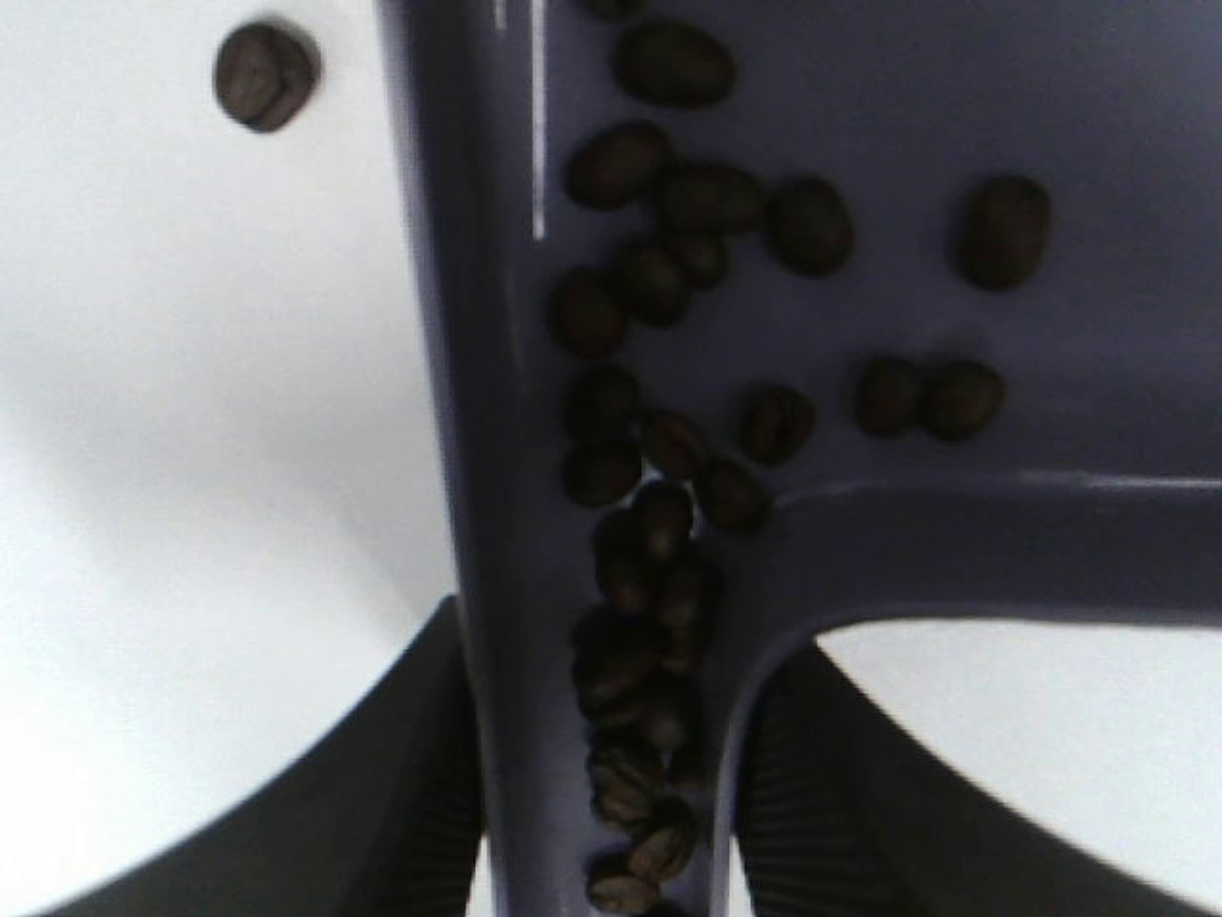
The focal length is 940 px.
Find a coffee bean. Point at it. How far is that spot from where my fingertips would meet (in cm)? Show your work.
Where the fingertips would meet: at (607, 664), depth: about 12.1 cm
Coffee bean: at (673, 65), depth: about 9.1 cm
Ahead = object depth - fingertip depth = 9.1 - 12.1 = -3.0 cm
Right of the fingertips: about 0.6 cm
Down from the fingertips: about -6.6 cm
Total distance = sqrt(ahead^2 + right^2 + down^2) = sqrt((-3.0)^2 + 0.6^2 + (-6.6)^2) = 7.3 cm
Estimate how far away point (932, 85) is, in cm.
9.4
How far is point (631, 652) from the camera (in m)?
0.11
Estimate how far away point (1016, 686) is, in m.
0.13
